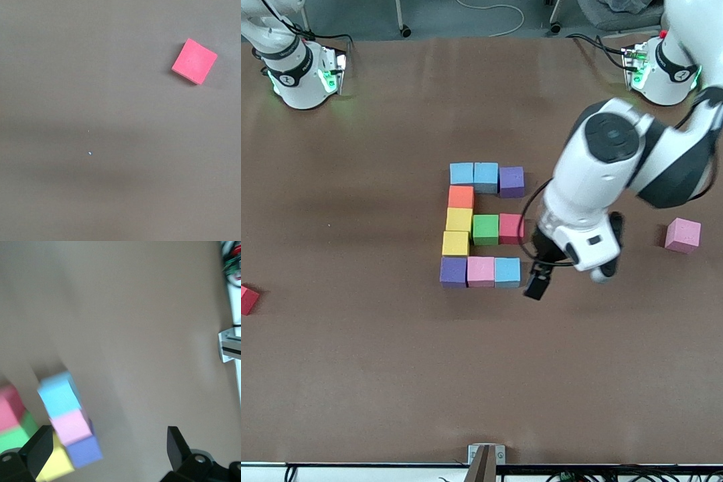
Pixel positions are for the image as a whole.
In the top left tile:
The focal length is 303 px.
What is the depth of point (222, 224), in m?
0.665
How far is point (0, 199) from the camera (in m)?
0.670
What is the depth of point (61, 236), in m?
0.685
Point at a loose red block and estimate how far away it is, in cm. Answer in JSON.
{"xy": [194, 61], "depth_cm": 53.7}
